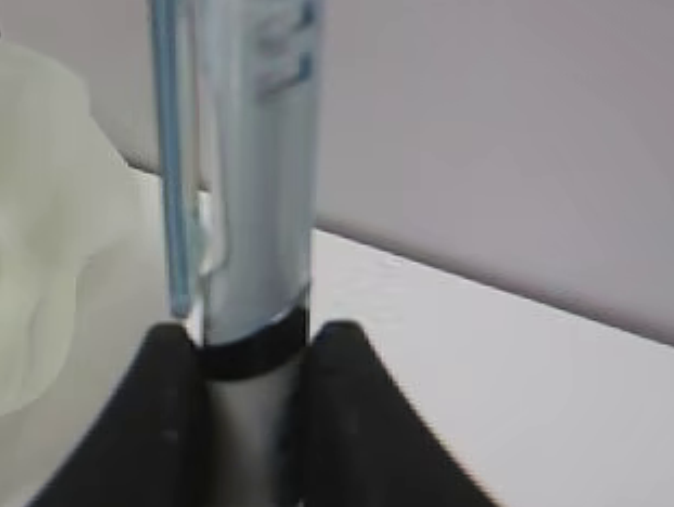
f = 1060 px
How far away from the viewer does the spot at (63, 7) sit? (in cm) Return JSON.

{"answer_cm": 36.2}

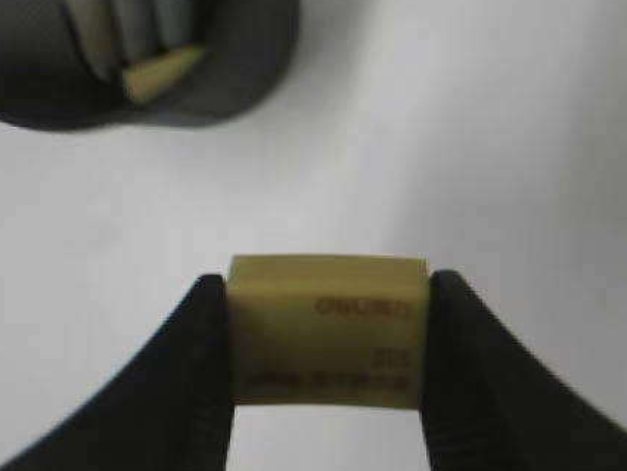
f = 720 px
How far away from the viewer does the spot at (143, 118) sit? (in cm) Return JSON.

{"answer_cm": 15.2}

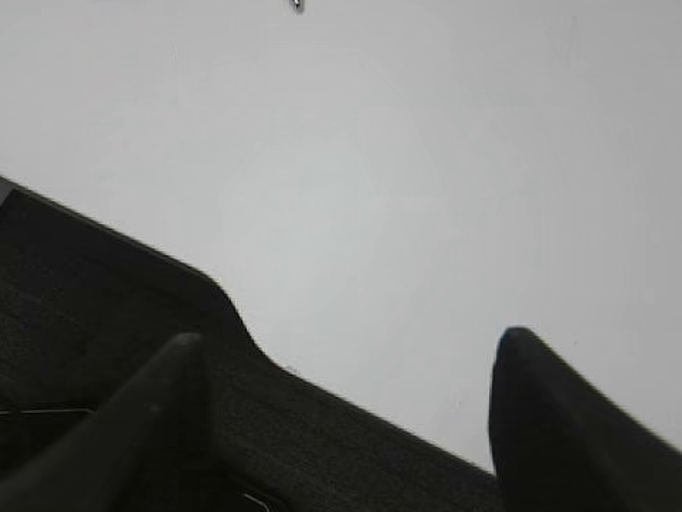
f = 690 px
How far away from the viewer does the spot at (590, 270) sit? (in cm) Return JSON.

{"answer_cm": 32.8}

